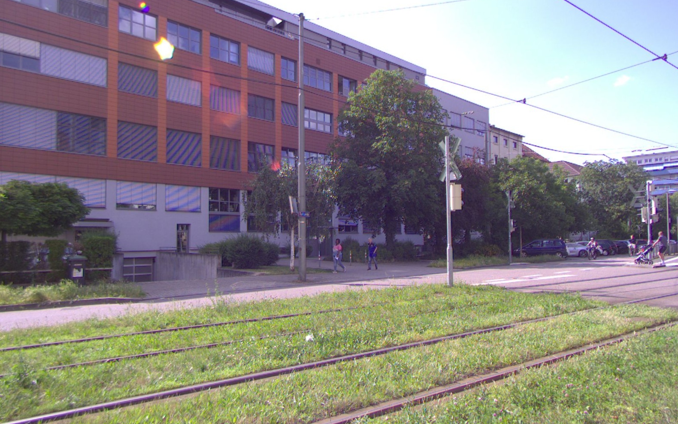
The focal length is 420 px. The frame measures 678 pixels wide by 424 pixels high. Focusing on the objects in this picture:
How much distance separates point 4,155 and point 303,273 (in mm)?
21658

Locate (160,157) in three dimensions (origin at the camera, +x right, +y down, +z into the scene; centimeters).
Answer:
(-1384, -404, 3220)

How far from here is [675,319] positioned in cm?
685

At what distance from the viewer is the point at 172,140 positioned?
33.1m

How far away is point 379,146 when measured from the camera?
27891 mm

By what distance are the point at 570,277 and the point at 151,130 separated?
29.5 meters

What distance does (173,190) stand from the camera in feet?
108

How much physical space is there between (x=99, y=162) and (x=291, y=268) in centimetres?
1811

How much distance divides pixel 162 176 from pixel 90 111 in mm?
6426

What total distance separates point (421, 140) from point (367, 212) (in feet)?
34.9

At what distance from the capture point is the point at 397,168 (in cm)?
2972

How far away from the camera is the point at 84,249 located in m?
15.2

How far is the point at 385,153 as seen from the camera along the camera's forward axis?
2839 centimetres

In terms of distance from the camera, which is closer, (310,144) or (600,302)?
(600,302)

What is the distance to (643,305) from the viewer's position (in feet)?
28.2

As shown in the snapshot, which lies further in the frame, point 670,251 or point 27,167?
point 670,251

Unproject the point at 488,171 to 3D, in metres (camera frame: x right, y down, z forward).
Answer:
(12.34, -3.22, 35.53)

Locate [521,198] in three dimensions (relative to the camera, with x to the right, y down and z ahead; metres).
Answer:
(13.76, -0.95, 32.52)

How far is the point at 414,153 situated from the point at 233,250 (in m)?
13.6

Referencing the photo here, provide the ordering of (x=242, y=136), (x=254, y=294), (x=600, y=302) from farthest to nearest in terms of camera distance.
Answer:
(x=242, y=136) > (x=254, y=294) > (x=600, y=302)

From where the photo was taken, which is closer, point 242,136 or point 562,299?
point 562,299

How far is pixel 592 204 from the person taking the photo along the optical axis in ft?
209

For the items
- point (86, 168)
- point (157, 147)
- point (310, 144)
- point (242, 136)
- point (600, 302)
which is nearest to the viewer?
point (600, 302)
